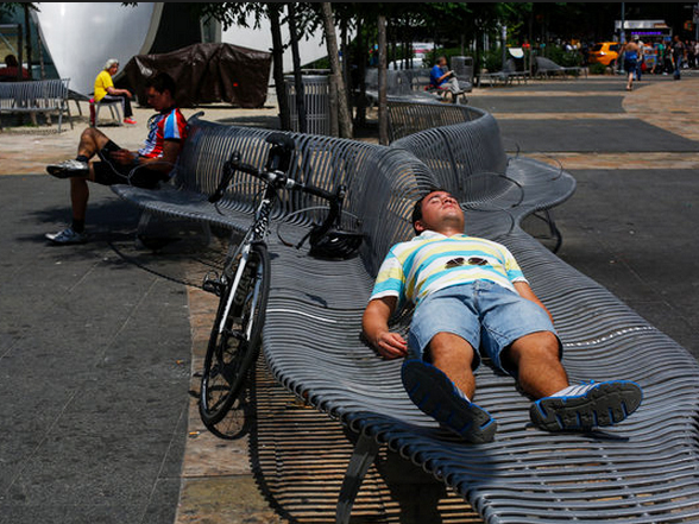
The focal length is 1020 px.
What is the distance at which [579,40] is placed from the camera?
77.7 m

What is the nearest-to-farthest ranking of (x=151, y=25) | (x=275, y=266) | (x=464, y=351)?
1. (x=464, y=351)
2. (x=275, y=266)
3. (x=151, y=25)

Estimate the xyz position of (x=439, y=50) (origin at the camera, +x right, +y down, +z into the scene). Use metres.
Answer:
(4.12, -9.71, 47.03)

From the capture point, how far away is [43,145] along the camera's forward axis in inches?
684

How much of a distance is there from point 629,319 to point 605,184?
26.4ft

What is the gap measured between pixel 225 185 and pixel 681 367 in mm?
2687

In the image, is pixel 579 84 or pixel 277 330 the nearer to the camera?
pixel 277 330

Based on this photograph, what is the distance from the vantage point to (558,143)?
16.6 metres

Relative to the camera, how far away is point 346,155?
22.2ft

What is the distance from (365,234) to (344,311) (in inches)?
47.3

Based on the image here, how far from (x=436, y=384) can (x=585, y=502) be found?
1.82 feet

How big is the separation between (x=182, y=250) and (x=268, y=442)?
432 cm

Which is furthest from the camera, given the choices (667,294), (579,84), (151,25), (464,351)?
(579,84)

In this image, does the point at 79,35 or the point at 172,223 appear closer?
the point at 172,223

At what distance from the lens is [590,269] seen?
757cm

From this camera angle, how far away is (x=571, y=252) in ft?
26.7

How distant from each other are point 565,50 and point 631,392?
56.7m

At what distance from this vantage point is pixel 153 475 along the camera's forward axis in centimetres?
408

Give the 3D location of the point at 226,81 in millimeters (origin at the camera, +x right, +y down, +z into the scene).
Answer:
(-3111, -4569, 25910)

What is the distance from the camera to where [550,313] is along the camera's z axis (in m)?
4.38

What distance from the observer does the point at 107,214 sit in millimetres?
10386

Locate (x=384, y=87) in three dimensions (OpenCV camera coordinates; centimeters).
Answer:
(47, -233, 1365)
